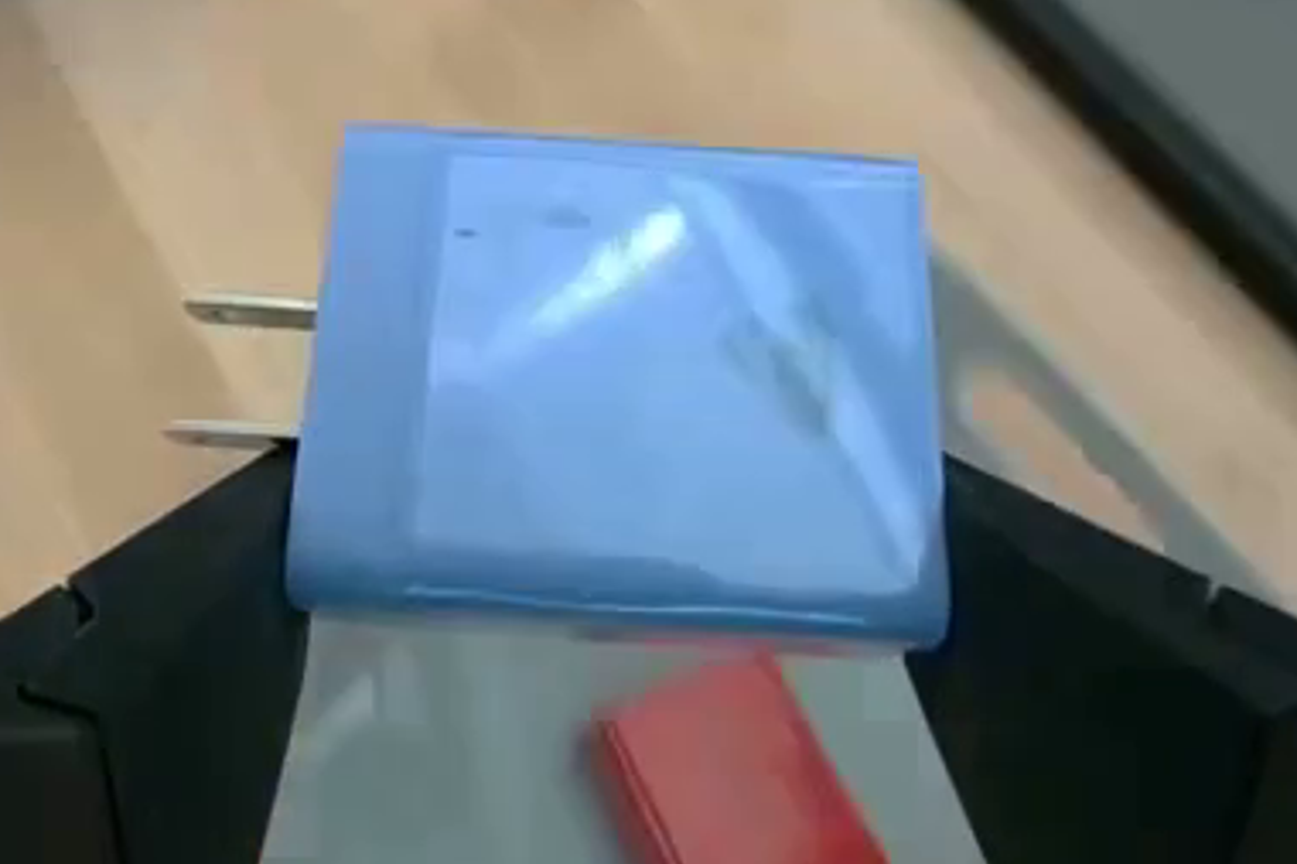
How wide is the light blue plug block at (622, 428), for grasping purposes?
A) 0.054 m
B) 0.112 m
A) 0.054 m
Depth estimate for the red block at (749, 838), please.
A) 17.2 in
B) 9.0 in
B) 9.0 in
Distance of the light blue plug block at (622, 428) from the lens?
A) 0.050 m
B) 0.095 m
B) 0.095 m
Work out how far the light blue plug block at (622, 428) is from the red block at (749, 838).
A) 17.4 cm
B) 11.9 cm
A) 17.4 cm
